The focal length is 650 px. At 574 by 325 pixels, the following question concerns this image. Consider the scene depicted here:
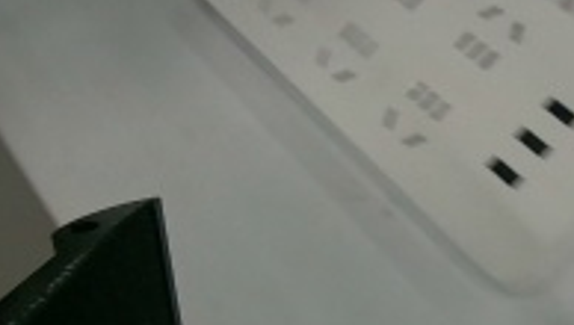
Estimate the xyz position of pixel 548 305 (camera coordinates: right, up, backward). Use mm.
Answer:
(92, -50, -212)

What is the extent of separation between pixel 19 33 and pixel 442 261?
0.941 feet

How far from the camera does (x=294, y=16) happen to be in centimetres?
27.5

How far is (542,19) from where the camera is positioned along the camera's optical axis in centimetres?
22.0

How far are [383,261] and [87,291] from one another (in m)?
0.182

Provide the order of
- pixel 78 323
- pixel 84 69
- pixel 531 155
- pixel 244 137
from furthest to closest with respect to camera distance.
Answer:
pixel 84 69
pixel 244 137
pixel 531 155
pixel 78 323

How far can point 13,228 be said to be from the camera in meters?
1.435

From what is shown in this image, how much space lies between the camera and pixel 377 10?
0.256 m

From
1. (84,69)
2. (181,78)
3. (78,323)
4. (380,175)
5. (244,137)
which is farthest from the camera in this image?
(84,69)

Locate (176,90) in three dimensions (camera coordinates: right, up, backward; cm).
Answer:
(-5.2, 3.4, -33.3)

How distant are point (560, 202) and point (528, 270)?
25 millimetres

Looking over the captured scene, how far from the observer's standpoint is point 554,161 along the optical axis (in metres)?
0.201

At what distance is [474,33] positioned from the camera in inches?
9.11

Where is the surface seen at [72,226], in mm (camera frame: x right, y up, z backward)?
(-28, -9, -93)

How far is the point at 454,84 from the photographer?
22.8 centimetres

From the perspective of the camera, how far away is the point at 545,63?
214mm

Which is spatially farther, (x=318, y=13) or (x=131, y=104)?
(x=131, y=104)

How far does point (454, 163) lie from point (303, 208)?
79mm

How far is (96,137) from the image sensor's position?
349 mm

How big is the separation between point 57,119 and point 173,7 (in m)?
0.085

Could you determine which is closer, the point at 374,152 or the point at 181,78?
the point at 374,152

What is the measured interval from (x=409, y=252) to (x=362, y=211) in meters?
0.028

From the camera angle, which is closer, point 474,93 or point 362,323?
point 474,93
